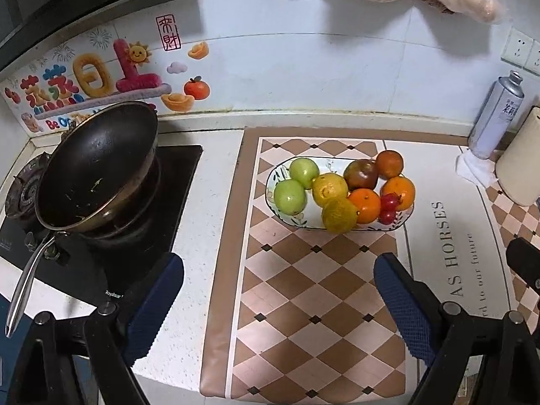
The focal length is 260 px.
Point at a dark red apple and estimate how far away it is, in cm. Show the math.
Position in the image: (360, 174)
Opposite edges: (343, 176), (378, 173)
Span in pixels = √((378 − 343)² + (176 − 173)²) = 35 px
Real span ≈ 6.3 cm
Distance from the camera = focal length × real span / span in pixels = 260 × 6.3 / 35 = 46.8 cm
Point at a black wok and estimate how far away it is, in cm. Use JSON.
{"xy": [97, 166], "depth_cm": 47.6}
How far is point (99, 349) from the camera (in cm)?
5.0
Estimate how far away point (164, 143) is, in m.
0.60
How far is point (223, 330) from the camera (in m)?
0.34
